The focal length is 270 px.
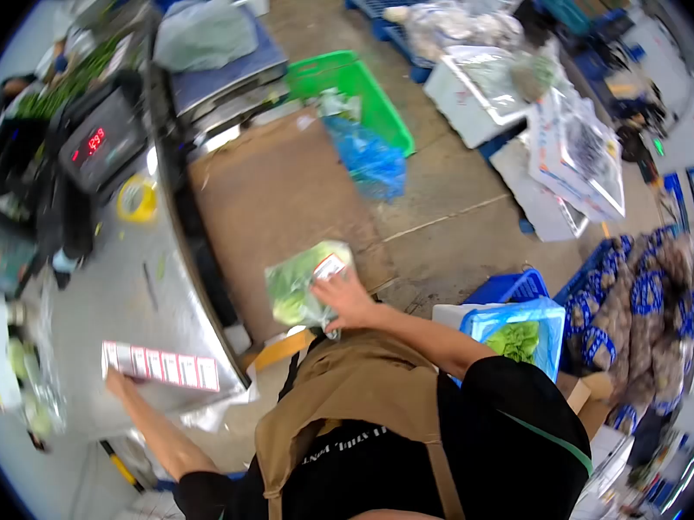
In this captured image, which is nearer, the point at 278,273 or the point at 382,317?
the point at 382,317

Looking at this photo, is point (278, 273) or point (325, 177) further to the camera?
point (325, 177)

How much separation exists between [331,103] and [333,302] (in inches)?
45.93

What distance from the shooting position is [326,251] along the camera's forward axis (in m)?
0.634

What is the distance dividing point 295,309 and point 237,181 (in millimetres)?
417

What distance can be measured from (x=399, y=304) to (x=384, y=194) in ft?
1.818

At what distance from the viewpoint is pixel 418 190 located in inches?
54.45

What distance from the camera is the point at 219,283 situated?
3.541 ft

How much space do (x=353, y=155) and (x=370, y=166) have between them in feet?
0.803

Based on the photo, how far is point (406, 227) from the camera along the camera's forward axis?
1.387 meters

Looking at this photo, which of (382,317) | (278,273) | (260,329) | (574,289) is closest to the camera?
(382,317)

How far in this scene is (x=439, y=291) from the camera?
136.5 centimetres

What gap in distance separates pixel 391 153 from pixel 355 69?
0.535 meters

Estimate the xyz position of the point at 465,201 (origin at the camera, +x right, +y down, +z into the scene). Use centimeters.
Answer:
(67.1, -33.4, 139.3)

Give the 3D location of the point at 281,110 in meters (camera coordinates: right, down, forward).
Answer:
(-0.237, -0.534, 0.829)

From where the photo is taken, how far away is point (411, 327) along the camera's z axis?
44.6 centimetres

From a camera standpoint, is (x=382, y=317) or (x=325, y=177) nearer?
(x=382, y=317)

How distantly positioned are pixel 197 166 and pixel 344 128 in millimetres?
835

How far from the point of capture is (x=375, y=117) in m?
1.177

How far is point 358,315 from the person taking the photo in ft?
1.687

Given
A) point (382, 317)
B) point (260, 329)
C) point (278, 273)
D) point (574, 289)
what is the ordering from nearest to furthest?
1. point (382, 317)
2. point (278, 273)
3. point (260, 329)
4. point (574, 289)

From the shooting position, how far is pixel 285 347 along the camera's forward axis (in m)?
1.318

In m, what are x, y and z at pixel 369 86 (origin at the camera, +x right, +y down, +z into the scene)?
(0.102, -0.848, 1.100)
